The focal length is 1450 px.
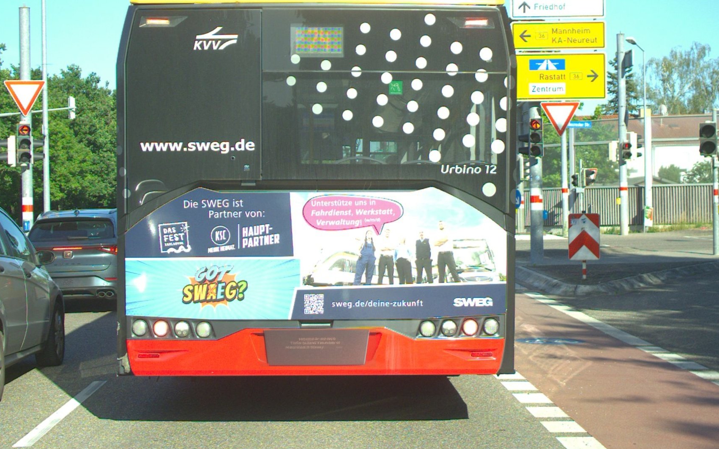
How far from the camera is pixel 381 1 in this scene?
9.04 meters

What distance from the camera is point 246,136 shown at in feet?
29.7

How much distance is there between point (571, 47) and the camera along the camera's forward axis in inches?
1208

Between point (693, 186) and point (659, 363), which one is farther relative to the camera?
point (693, 186)

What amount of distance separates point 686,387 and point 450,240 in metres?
3.64

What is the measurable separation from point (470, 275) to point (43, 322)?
4.40 m

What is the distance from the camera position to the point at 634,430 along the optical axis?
31.7 feet

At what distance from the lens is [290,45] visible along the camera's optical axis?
29.7 ft

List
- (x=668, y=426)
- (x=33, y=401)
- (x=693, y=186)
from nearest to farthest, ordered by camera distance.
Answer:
(x=668, y=426), (x=33, y=401), (x=693, y=186)

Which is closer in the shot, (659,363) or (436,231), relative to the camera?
(436,231)

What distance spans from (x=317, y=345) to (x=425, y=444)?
92 cm

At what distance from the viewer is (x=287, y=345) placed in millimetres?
9140

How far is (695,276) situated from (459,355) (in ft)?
60.4

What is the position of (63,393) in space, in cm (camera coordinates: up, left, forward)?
(-134, 236, 1152)

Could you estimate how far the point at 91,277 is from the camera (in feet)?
63.6

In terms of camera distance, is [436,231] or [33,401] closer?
[436,231]

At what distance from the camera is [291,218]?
29.7 ft

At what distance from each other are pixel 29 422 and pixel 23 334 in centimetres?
138

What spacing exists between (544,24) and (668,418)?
837 inches

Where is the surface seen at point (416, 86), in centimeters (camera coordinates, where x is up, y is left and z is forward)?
(85, -35, 901)

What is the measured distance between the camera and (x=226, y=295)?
905cm

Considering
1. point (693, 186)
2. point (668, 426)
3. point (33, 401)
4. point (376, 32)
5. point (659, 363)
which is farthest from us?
point (693, 186)

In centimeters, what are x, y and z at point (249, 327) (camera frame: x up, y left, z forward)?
(-64, 69, 909)
